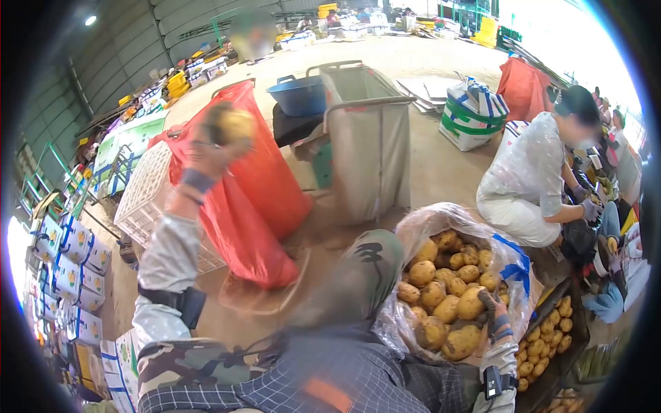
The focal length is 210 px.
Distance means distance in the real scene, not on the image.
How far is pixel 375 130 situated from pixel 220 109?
0.38m

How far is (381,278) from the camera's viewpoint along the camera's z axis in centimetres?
45.7

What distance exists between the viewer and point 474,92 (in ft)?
3.31

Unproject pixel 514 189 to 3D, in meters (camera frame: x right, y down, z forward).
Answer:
(0.768, -0.094, 0.664)

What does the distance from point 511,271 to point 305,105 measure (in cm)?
98.7

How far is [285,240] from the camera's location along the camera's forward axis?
1049mm

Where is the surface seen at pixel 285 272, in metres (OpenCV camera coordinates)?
(-0.216, 0.272, 0.893)

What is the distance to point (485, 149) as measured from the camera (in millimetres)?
1244

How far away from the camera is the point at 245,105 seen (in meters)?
0.62

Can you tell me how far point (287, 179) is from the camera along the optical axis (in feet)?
2.77

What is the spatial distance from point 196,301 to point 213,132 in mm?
269

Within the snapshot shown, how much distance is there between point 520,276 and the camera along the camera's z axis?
0.45m

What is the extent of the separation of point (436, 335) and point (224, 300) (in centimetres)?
89.6

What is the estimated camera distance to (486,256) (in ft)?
2.12

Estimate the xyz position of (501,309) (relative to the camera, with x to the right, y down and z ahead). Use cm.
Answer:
(40.8, 24.0, 35.6)

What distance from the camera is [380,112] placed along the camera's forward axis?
0.47 metres
